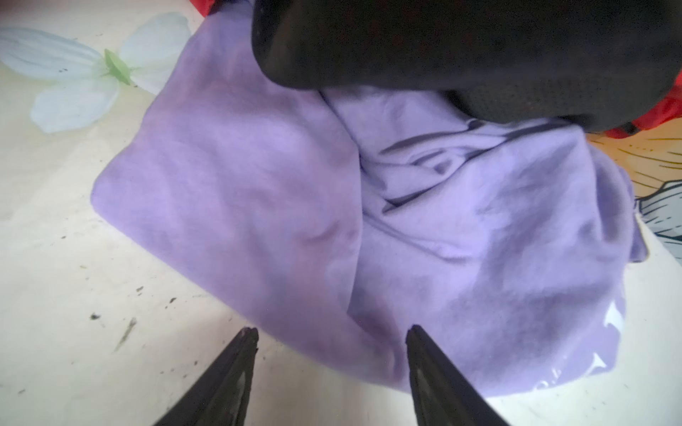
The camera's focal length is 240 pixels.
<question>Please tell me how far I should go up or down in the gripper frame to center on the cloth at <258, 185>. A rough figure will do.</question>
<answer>up by 4 centimeters</answer>
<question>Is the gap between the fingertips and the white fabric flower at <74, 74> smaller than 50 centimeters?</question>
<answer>yep</answer>
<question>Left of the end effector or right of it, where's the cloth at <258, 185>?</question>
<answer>left</answer>
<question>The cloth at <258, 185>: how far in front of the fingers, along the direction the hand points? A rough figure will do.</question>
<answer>about 5 centimeters</answer>
